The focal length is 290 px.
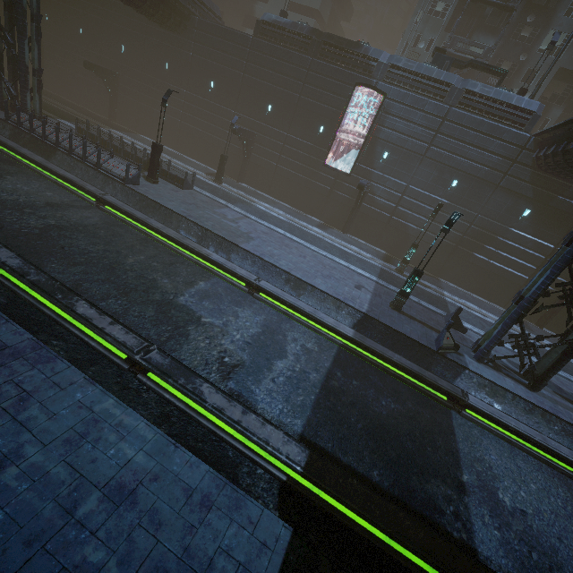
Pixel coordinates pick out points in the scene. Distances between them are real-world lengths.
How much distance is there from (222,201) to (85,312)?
15.0 meters

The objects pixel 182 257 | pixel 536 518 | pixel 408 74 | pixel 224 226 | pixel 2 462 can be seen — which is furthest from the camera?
pixel 408 74

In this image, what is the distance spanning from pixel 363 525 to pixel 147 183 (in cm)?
2029

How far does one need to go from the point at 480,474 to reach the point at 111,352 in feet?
39.6

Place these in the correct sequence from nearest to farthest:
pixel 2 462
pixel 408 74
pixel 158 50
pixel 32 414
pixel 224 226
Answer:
pixel 2 462 < pixel 32 414 < pixel 224 226 < pixel 408 74 < pixel 158 50

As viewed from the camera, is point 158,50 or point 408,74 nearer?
point 408,74

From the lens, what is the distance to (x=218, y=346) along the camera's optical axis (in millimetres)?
9969

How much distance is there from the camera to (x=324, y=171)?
26531 mm

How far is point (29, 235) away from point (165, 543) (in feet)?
41.2

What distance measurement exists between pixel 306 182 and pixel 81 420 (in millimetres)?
25980

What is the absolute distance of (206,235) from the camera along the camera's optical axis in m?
15.8

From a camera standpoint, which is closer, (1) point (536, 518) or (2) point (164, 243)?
(1) point (536, 518)

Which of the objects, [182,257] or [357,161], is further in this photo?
[357,161]

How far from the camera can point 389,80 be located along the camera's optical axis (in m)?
23.0

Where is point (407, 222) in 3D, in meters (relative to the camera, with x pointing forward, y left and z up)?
(25.44, -10.77, 5.68)

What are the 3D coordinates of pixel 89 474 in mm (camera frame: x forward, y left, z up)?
(4793, 3303, -3138)

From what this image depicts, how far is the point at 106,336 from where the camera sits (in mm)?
7746

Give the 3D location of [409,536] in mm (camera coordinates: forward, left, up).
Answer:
(6145, -2640, -5367)

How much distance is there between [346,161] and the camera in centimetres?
2556

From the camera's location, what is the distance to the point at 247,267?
49.6 feet

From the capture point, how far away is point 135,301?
34.2ft

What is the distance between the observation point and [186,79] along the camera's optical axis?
2895 centimetres

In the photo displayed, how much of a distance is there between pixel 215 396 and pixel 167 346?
279 centimetres
